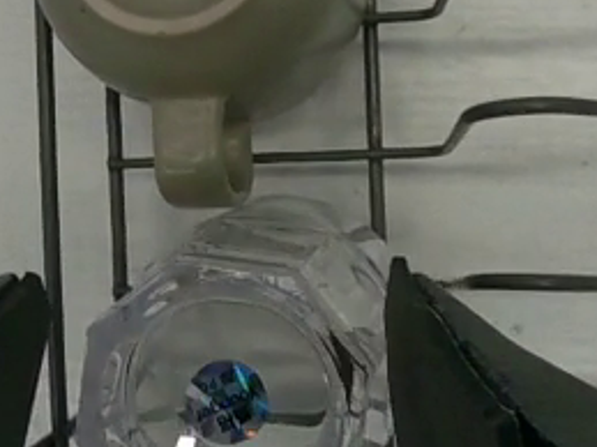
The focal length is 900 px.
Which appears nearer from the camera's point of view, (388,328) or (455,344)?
(455,344)

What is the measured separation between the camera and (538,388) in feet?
0.326

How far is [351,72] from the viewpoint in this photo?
0.227m

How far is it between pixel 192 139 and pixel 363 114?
0.231 ft

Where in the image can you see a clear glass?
(236,408)

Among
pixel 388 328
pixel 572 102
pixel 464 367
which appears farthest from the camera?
pixel 572 102

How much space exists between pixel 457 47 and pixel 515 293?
0.207 ft

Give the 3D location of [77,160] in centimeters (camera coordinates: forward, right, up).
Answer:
(23.6, -5.9, 1.7)

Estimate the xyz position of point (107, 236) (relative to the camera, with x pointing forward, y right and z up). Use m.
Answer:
(0.236, -0.051, -0.003)

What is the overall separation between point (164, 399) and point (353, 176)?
100 millimetres

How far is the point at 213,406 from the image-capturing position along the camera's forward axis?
144 mm

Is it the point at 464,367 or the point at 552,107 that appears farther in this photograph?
the point at 552,107

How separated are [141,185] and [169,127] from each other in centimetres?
6.9

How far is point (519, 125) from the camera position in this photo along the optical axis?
224 mm

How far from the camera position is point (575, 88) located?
22.3 centimetres

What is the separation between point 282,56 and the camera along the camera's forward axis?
16.8cm

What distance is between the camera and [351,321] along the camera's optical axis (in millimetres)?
148

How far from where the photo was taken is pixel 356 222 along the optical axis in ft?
0.752
